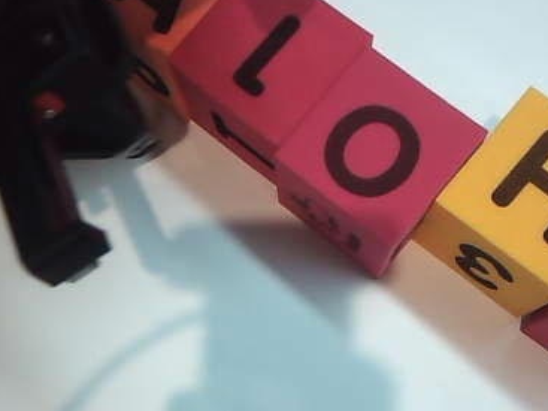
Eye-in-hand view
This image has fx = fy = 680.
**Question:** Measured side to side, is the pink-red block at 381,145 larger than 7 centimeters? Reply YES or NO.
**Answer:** NO

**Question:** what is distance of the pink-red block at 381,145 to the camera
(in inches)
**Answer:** 8.8

